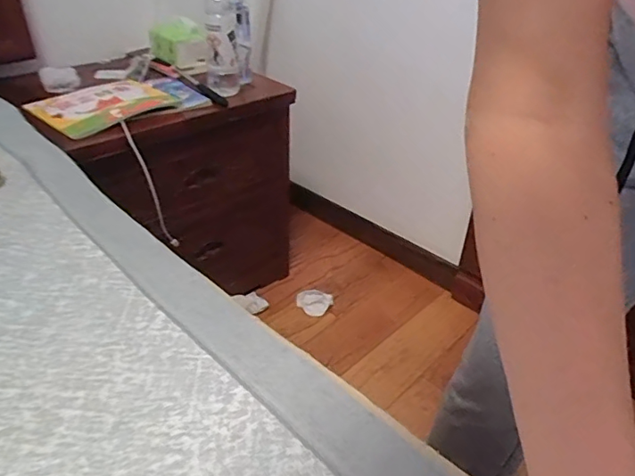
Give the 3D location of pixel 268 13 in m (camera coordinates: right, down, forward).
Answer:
(-0.135, -0.632, 1.452)

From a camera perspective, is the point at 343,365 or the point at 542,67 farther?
the point at 343,365

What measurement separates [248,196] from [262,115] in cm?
19.4

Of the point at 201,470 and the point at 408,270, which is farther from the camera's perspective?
the point at 408,270

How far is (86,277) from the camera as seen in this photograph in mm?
554

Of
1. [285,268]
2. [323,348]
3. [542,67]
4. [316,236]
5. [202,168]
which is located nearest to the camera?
[542,67]

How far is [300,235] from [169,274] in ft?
3.367

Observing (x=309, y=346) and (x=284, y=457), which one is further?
(x=309, y=346)

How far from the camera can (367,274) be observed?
4.762 ft

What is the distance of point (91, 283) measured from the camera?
547mm

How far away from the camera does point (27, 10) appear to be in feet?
3.428

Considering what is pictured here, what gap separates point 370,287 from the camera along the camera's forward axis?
4.590 ft

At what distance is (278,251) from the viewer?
4.418ft

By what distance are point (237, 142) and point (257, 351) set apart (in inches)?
28.00

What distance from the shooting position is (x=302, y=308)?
1.315 m

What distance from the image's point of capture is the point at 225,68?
3.467 feet

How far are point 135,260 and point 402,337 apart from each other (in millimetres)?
789

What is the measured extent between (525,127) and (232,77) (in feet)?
3.111

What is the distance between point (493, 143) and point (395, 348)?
3.282ft

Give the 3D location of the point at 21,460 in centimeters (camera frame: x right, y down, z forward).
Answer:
(-21.0, 15.8, 37.6)

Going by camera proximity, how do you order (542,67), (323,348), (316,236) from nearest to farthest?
1. (542,67)
2. (323,348)
3. (316,236)

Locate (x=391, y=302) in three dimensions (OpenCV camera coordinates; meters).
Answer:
(0.197, 0.170, 1.340)

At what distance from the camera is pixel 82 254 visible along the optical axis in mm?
588
